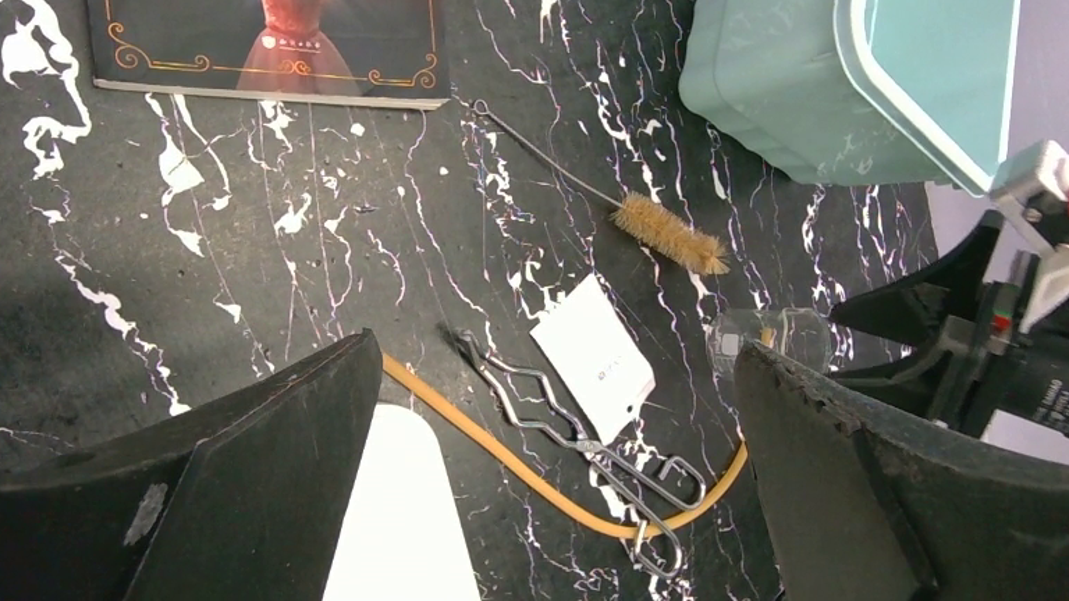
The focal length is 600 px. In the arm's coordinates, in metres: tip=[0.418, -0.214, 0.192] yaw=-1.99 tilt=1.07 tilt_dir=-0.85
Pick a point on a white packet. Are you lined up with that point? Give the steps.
White packet: at (595, 356)
Going straight down, the gripper lands at: (334, 322)
Error right in the image ≈ 0.159 m
Error up in the image ≈ -0.025 m
Image right, in the arm's axes = (cos(yaw), sin(yaw)) = (cos(-1.99), sin(-1.99)) = (-0.407, -0.913)
Image up, in the arm's axes = (-sin(yaw), cos(yaw)) = (0.913, -0.407)
Move = error right × image right + error up × image up = 0.159 × (-0.407, -0.913) + (-0.025) × (0.913, -0.407) = (-0.088, -0.135) m
New position = tip + move = (0.418, -0.214) + (-0.088, -0.135) = (0.330, -0.349) m
Length of the move = √((-0.088)² + (-0.135)²) = 0.161 m
Lined up (within 0.02 m)? 0.161 ≥ 0.02, so no
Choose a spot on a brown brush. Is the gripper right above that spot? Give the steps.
Brown brush: at (670, 235)
Going straight down, the gripper lands at: (334, 322)
Error right in the image ≈ 0.207 m
Error up in the image ≈ 0.053 m
Image right, in the arm's axes = (cos(yaw), sin(yaw)) = (cos(-1.99), sin(-1.99)) = (-0.407, -0.913)
Image up, in the arm's axes = (-sin(yaw), cos(yaw)) = (0.913, -0.407)
Move = error right × image right + error up × image up = 0.207 × (-0.407, -0.913) + 0.053 × (0.913, -0.407) = (-0.036, -0.211) m
New position = tip + move = (0.418, -0.214) + (-0.036, -0.211) = (0.382, -0.425) m
Length of the move = √((-0.036)² + (-0.211)²) = 0.214 m
Lined up (within 0.02 m)? 0.214 ≥ 0.02, so no
